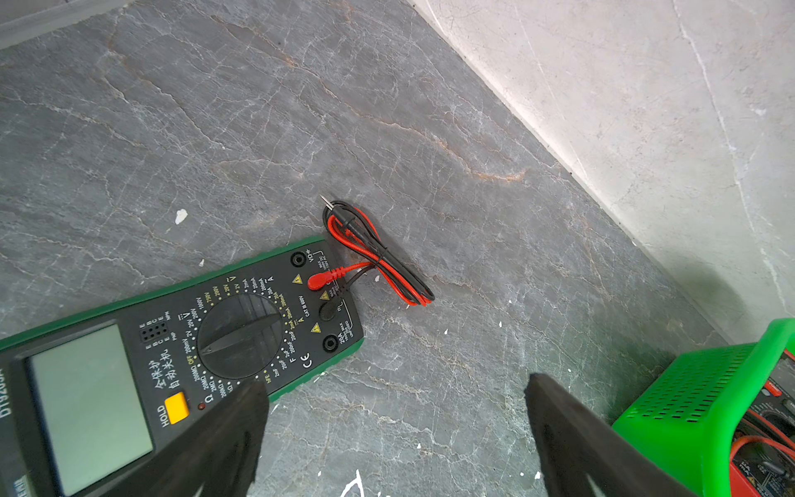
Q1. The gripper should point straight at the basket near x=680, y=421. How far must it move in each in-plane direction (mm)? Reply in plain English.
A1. Jog 218 mm right and 127 mm down.

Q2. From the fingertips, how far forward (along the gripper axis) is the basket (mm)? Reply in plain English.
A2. Around 68 mm forward.

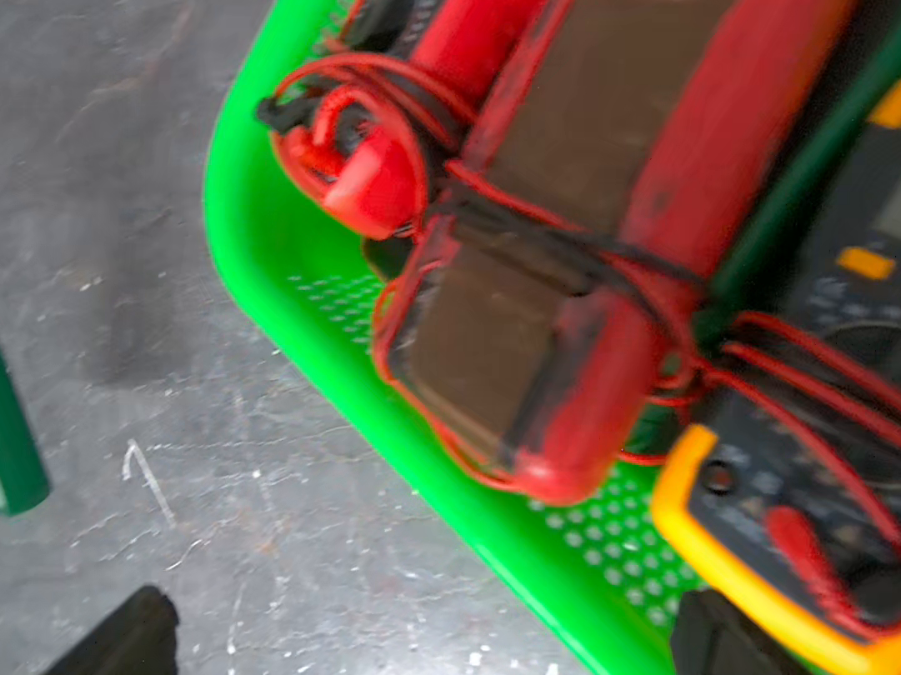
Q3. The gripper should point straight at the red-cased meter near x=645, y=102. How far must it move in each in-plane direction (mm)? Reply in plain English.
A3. Jog 55 mm right and 64 mm up.

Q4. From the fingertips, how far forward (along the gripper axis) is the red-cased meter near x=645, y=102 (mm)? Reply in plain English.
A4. Around 94 mm forward.

